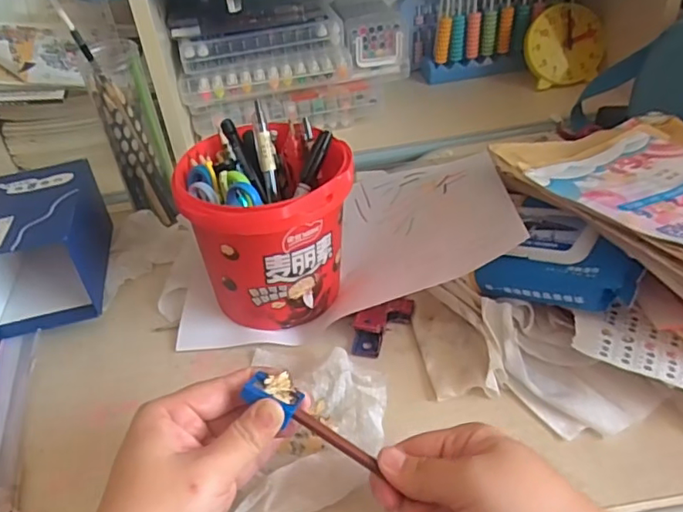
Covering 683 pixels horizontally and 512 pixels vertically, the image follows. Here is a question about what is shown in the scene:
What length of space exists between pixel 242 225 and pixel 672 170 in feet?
1.038

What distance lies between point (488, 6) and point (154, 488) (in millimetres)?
697

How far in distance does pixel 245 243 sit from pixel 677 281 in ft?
0.888

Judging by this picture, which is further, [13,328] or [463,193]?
[463,193]

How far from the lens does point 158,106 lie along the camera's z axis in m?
0.579

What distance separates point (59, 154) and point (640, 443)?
2.204 ft

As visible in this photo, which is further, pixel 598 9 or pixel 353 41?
pixel 598 9

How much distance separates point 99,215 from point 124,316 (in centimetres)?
12.5

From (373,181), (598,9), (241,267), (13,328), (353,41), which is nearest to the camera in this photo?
(241,267)

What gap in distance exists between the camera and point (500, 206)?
468 millimetres

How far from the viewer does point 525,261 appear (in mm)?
422

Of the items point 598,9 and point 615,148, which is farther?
point 598,9

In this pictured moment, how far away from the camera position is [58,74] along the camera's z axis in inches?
21.74

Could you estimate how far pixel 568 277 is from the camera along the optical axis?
0.399 meters

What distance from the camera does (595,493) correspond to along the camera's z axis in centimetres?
35.1

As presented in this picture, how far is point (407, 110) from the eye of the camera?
0.809 m

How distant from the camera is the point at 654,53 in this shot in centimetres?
56.0

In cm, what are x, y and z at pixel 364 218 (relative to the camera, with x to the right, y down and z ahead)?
(2.2, -3.7, 55.1)

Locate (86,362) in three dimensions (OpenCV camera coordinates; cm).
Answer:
(-20.7, 8.6, 44.0)

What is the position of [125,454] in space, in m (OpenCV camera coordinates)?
(-0.110, 0.102, 0.278)

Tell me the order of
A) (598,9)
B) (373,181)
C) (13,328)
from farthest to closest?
(598,9) > (373,181) > (13,328)

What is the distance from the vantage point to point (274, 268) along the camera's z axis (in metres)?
0.401

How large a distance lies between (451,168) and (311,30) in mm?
222
